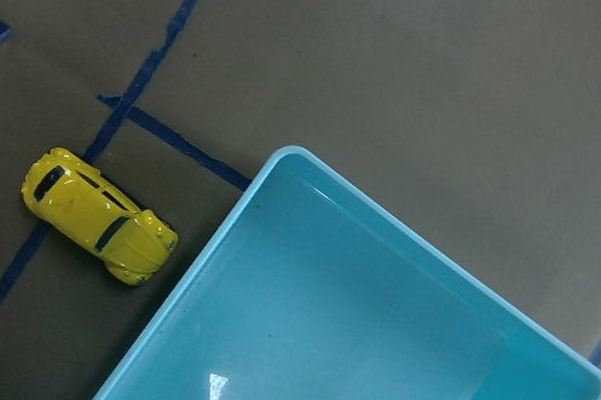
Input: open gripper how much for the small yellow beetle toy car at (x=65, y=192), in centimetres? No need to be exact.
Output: Maybe 4 centimetres.
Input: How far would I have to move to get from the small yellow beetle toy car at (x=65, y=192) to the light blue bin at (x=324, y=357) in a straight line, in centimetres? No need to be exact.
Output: 21 centimetres or so.
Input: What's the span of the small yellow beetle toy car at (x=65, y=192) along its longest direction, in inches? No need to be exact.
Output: Roughly 4 inches.
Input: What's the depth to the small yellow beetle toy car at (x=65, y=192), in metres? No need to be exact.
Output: That's 0.35 metres.
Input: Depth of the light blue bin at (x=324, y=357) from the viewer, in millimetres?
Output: I'd say 411 millimetres.
